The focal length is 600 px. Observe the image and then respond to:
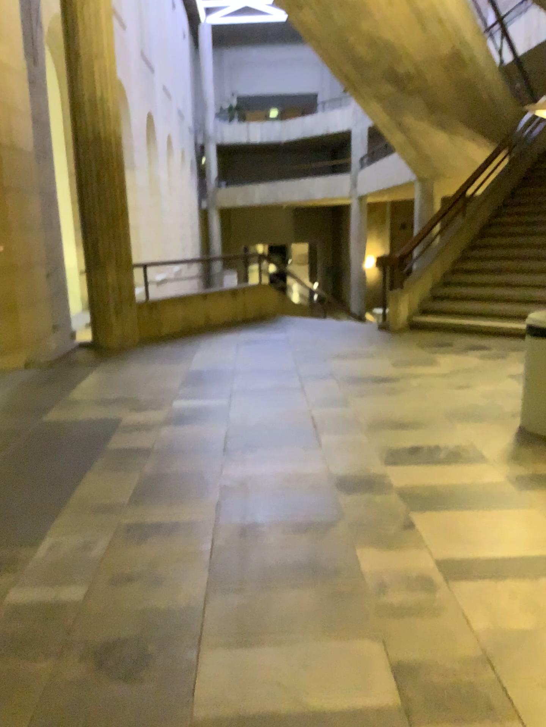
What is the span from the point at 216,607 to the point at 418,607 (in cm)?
72

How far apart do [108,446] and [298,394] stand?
1644 mm

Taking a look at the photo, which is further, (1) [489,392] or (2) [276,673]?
(1) [489,392]

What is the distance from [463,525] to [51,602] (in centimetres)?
176

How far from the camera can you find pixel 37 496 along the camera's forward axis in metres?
3.16

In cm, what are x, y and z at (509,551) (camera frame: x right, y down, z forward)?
(98, 81, 251)

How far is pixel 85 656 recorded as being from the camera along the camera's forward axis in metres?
1.96

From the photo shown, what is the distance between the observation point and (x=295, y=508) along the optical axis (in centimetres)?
295

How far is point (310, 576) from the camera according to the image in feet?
7.79

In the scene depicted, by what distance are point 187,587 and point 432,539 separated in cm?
107

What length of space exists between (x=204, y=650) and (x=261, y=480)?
1.37 meters

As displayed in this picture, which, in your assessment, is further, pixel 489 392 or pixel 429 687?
pixel 489 392

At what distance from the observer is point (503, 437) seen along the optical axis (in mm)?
3842

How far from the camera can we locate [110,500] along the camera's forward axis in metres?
3.10

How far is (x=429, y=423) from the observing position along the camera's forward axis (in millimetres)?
4172

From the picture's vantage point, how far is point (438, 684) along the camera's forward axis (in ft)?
5.90

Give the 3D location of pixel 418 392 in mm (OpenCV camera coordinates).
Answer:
(1190, 297, 4926)

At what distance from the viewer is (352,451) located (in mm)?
3684

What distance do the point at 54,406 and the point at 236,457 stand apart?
187cm

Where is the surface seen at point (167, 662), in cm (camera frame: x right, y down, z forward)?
(-33, 97, 192)
